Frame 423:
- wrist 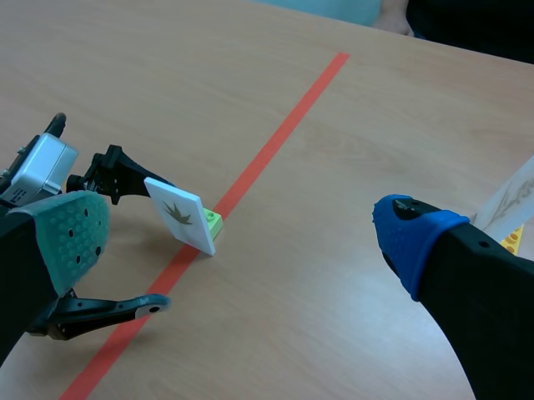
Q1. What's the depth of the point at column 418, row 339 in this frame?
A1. 293 mm

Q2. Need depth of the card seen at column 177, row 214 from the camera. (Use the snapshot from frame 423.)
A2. 309 mm

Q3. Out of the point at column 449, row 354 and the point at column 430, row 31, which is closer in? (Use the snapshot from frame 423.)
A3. the point at column 449, row 354

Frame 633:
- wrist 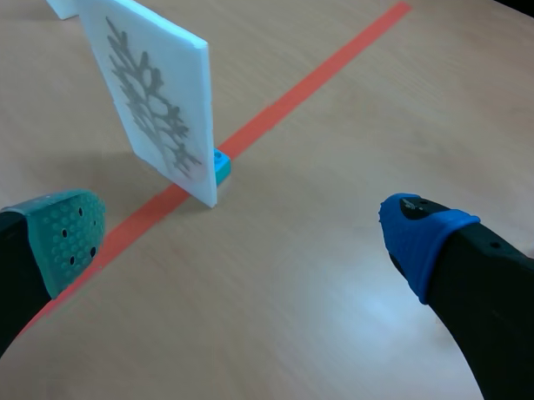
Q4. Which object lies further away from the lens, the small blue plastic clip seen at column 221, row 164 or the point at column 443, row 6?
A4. the point at column 443, row 6

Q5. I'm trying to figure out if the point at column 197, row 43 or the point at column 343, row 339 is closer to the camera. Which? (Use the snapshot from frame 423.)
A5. the point at column 343, row 339

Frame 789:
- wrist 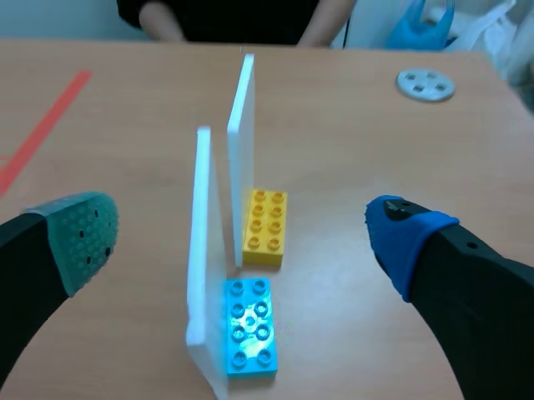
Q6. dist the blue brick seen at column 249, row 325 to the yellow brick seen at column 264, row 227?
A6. 81 mm

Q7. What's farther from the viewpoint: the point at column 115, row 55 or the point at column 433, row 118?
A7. the point at column 115, row 55

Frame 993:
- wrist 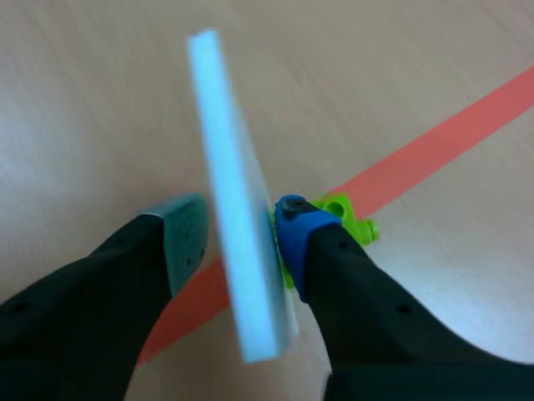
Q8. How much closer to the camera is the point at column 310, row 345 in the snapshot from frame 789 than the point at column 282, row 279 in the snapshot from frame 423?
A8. 88 mm

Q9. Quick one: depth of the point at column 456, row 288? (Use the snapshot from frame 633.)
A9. 82 mm

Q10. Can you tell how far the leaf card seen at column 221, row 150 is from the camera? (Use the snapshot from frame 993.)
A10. 72 mm

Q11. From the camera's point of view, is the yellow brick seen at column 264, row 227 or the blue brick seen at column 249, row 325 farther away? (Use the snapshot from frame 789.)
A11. the yellow brick

